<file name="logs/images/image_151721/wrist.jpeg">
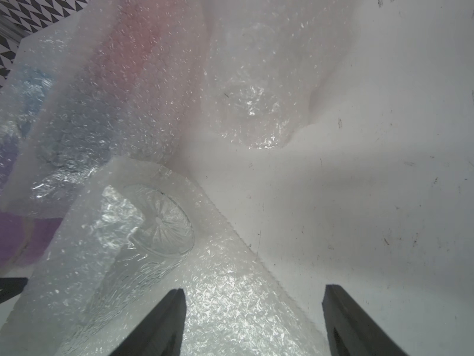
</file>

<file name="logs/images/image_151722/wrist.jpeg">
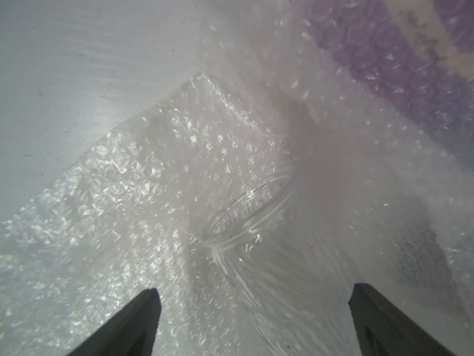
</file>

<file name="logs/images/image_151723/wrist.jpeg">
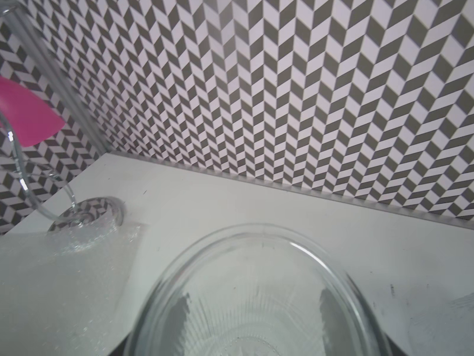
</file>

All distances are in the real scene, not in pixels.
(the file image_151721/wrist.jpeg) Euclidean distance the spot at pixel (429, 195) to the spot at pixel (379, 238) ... 4.6 cm
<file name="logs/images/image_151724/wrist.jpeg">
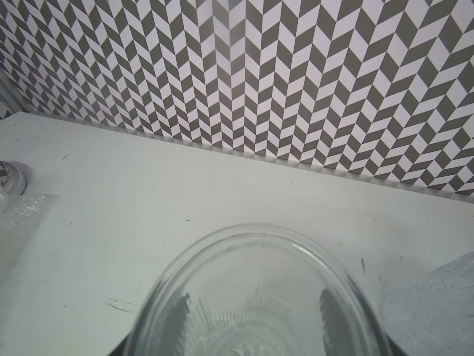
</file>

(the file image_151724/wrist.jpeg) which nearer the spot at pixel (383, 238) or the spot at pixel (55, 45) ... the spot at pixel (383, 238)
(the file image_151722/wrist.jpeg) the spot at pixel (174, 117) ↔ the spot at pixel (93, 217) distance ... 8.0 cm
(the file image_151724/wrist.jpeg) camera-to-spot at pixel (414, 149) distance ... 34.2 cm
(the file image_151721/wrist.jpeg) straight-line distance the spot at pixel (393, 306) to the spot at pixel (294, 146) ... 13.6 cm
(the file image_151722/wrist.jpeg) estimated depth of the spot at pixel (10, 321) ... 11.6 cm
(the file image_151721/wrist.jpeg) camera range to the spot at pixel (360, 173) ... 17.1 cm
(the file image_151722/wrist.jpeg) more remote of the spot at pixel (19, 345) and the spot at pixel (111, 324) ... the spot at pixel (19, 345)
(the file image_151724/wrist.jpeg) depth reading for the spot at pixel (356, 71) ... 29.4 cm
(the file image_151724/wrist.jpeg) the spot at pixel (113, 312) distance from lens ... 21.6 cm
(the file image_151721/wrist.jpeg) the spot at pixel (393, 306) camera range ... 14.1 cm
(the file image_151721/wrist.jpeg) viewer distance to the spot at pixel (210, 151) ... 22.2 cm
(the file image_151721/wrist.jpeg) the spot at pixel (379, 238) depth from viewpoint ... 15.5 cm
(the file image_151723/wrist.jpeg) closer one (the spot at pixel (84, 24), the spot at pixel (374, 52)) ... the spot at pixel (374, 52)
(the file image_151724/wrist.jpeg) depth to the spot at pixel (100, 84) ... 41.5 cm
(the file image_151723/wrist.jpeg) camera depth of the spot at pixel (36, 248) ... 39.7 cm
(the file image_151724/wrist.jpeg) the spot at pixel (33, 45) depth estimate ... 39.3 cm
